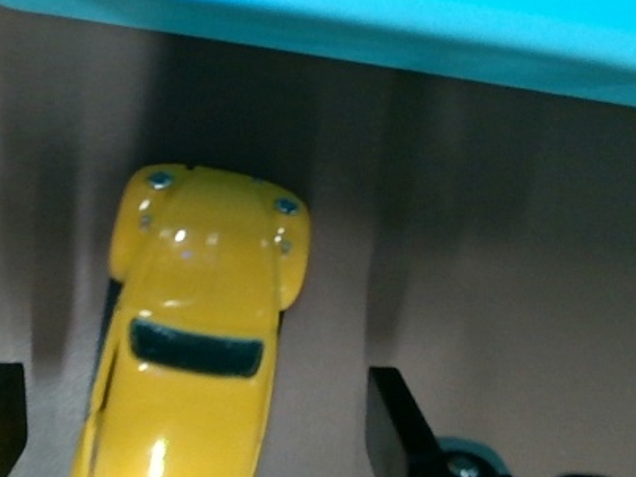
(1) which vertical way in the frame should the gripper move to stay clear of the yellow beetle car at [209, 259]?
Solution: down
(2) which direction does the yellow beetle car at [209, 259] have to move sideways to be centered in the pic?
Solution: right
